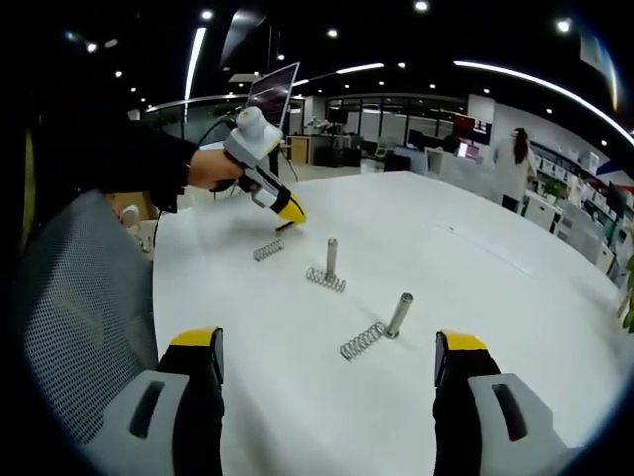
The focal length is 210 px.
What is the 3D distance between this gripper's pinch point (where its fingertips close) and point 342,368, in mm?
71

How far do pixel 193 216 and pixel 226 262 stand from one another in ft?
0.792

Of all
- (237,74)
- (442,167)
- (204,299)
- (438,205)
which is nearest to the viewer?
(204,299)

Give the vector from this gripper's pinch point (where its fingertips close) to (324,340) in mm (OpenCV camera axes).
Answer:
(-5, 38, 71)

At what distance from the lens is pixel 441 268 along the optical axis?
0.309 metres

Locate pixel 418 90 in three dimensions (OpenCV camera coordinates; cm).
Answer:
(256.4, -415.7, 422.1)

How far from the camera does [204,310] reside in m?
0.213

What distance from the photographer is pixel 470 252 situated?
0.356 metres

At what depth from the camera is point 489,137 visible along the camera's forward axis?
80.98 inches

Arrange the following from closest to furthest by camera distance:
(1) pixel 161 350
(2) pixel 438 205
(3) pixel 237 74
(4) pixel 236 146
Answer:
(1) pixel 161 350 < (4) pixel 236 146 < (2) pixel 438 205 < (3) pixel 237 74

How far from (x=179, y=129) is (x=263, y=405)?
6835mm

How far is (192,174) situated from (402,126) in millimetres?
6084

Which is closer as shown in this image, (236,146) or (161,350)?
(161,350)

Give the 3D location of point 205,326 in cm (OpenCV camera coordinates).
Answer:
(-13.3, 9.4, 19.3)

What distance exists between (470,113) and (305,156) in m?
4.573

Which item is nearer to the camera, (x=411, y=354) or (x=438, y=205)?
(x=411, y=354)

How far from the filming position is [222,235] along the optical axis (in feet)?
1.211

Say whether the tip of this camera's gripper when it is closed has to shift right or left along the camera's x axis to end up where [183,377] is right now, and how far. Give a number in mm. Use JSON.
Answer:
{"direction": "left", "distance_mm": 53}

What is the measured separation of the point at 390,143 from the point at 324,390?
5.862 metres

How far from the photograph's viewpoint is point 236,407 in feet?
0.407

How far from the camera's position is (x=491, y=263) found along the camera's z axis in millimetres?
324

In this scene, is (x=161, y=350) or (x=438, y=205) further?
(x=438, y=205)

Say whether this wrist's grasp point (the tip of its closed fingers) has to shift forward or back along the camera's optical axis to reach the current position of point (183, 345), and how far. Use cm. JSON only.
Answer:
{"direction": "back", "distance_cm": 6.0}

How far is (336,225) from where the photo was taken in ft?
1.385

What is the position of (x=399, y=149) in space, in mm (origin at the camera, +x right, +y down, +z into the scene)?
(1705, -2125, 4247)

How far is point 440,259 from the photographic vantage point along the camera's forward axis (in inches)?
13.04

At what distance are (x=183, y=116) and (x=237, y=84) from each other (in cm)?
181.0
